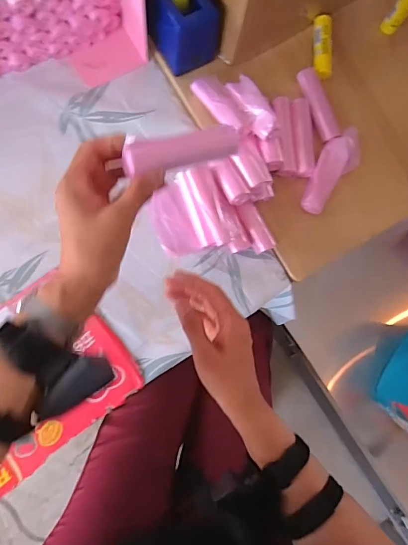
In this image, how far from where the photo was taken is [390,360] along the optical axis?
64.2 cm

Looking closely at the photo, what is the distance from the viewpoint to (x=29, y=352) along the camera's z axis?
1.048 ft

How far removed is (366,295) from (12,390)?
25.42 inches

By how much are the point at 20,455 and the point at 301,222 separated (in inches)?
20.27

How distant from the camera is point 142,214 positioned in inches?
23.02

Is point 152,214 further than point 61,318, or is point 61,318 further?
point 152,214

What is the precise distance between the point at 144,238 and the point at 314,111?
0.33 meters

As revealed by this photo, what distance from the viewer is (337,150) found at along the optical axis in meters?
0.59

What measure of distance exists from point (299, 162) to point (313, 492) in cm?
43.8

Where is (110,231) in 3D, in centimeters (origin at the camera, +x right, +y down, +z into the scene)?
(-7.9, -3.4, 33.0)

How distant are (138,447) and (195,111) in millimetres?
504

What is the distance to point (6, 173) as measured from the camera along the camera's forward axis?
576 millimetres

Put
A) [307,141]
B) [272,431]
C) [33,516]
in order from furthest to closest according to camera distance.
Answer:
1. [33,516]
2. [307,141]
3. [272,431]

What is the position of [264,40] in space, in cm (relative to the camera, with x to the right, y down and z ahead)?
(9.9, -37.6, 63.9)

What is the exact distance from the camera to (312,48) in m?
0.64

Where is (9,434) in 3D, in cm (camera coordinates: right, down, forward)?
(-16.4, 13.7, 33.3)

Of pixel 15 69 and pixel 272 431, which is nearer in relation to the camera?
pixel 272 431

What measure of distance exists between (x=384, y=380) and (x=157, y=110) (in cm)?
55.4

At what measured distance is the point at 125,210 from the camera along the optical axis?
336mm

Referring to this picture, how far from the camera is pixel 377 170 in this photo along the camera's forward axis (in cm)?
63.1

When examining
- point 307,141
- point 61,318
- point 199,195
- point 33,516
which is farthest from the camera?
point 33,516

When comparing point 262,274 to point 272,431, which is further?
point 262,274

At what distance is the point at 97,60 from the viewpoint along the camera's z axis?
61.5cm
